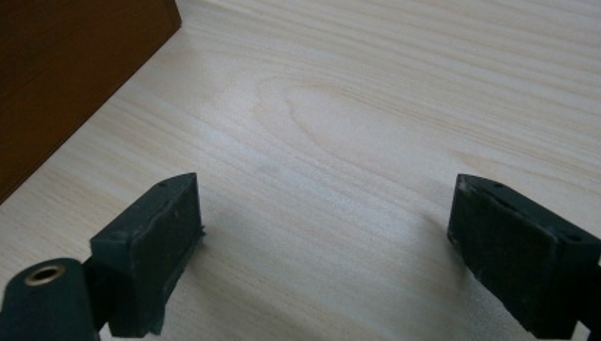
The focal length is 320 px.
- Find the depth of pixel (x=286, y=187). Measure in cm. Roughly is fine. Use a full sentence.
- From the viewpoint of this photo, pixel (x=286, y=187) is 11 cm away.
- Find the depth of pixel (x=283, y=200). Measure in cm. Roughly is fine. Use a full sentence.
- From the viewpoint of this photo, pixel (x=283, y=200) is 11 cm away.
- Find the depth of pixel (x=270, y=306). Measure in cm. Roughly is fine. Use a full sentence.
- From the viewpoint of this photo, pixel (x=270, y=306) is 9 cm away.
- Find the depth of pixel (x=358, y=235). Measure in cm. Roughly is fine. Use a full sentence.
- From the viewpoint of this photo, pixel (x=358, y=235) is 10 cm away.
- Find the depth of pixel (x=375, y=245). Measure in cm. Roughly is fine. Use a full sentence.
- From the viewpoint of this photo, pixel (x=375, y=245) is 10 cm away.
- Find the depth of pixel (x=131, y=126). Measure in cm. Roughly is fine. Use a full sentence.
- From the viewpoint of this photo, pixel (x=131, y=126) is 12 cm away.
